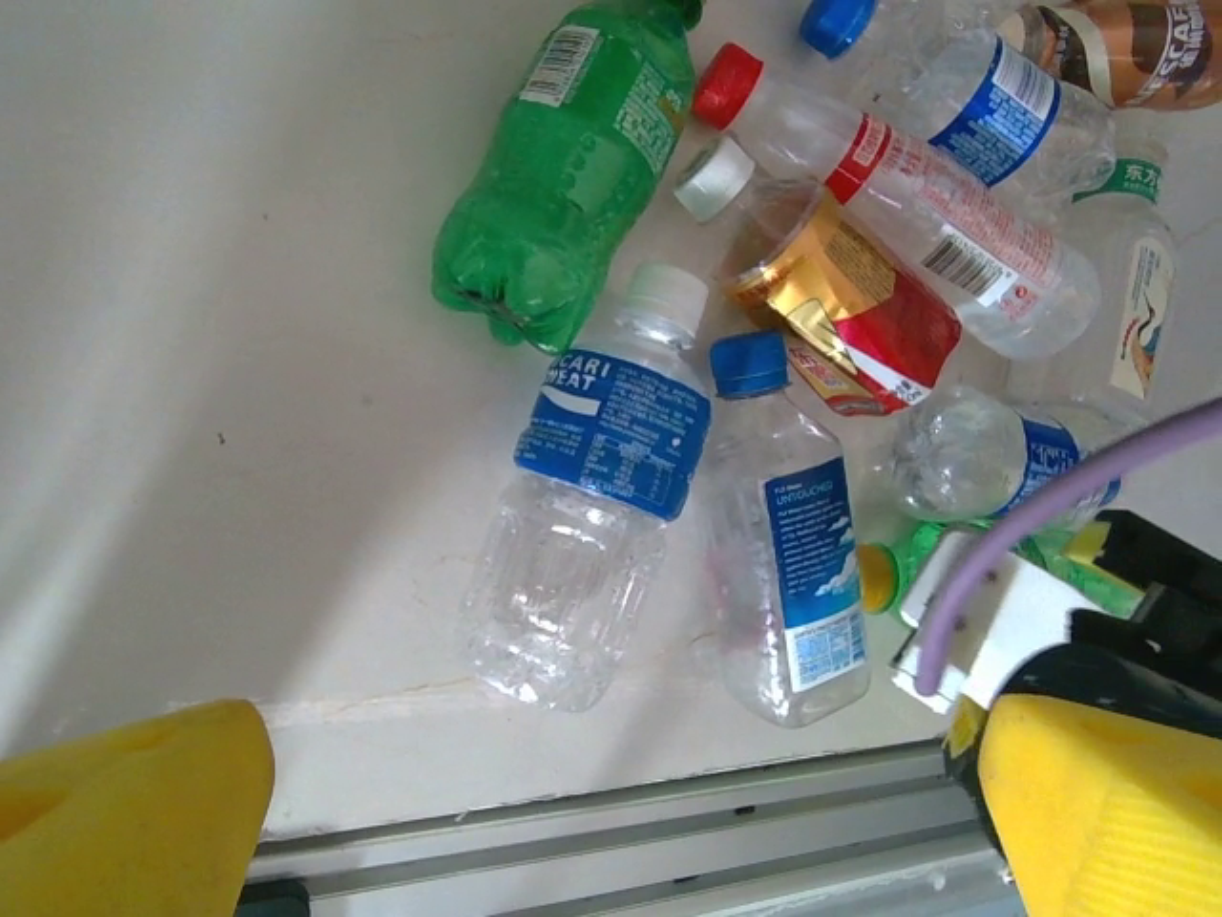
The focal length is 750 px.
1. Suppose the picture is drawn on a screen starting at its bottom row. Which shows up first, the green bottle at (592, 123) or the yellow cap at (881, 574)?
the yellow cap
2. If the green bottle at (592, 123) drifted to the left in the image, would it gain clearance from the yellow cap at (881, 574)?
yes
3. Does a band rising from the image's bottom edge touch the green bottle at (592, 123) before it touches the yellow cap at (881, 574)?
no
